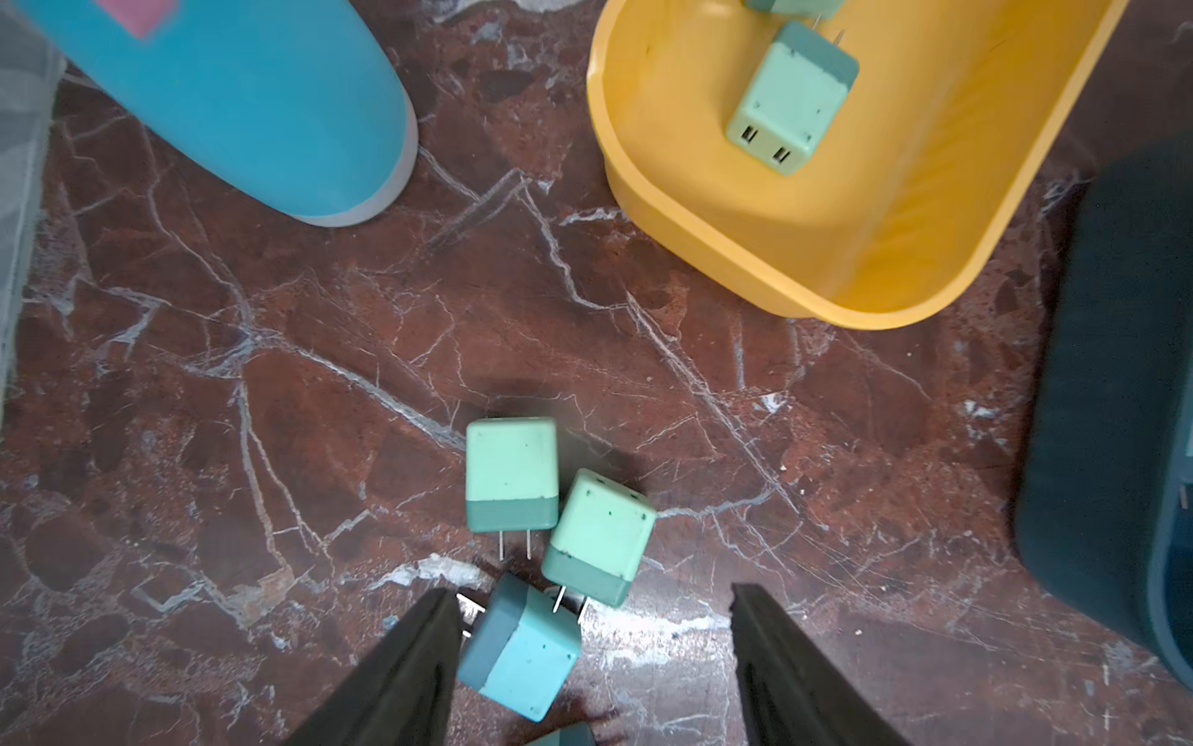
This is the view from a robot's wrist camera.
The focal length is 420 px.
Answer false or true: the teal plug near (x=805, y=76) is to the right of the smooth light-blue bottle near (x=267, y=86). true
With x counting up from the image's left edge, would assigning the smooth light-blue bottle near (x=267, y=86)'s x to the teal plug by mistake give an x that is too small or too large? too small
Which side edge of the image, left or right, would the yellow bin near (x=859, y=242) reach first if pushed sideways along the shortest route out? right
